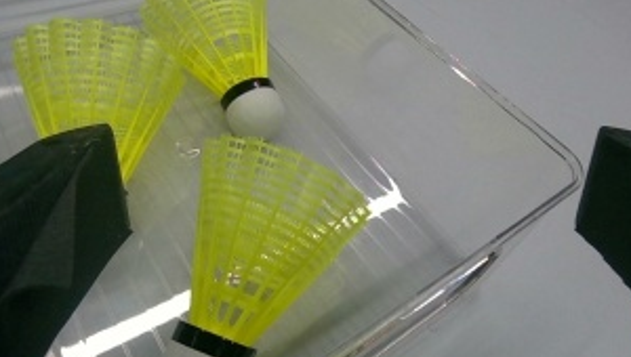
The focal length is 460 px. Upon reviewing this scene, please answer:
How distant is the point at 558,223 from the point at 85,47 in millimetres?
220

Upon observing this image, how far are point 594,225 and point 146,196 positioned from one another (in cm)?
16.9

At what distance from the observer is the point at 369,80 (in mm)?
265

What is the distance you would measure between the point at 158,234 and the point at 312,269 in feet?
0.243

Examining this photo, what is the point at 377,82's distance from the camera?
0.264 metres

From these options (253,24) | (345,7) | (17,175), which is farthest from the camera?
(345,7)

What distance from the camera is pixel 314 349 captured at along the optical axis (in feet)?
0.546

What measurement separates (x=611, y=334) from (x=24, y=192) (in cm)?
21.2

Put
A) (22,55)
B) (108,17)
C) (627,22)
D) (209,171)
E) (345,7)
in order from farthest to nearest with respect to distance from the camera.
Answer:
(627,22) > (345,7) > (108,17) > (22,55) > (209,171)

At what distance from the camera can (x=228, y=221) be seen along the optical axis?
143mm

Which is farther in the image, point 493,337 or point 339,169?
point 339,169

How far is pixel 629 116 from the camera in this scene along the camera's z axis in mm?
277

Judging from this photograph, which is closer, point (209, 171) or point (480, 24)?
point (209, 171)

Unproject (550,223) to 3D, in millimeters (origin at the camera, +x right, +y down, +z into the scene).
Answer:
(114, 22, 217)

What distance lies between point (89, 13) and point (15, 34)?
41 millimetres

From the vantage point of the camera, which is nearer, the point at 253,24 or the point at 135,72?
the point at 135,72

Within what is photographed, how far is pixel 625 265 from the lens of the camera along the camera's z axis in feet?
0.249

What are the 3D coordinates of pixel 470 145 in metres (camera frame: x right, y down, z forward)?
(0.083, -0.018, 0.242)

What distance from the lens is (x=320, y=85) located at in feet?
0.841

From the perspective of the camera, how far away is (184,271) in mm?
178

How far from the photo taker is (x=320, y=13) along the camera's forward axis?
30.2 cm

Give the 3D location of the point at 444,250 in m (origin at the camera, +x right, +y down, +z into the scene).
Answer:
(0.057, 0.032, 0.199)

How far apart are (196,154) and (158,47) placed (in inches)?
2.10
